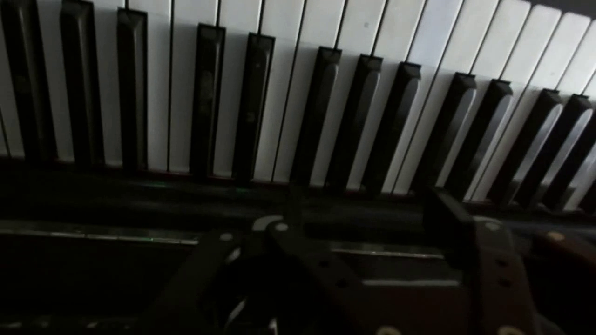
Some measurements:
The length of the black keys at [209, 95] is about 0.094 m.
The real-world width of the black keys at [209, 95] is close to 0.014 m.
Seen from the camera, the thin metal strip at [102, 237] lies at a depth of 0.191 m.
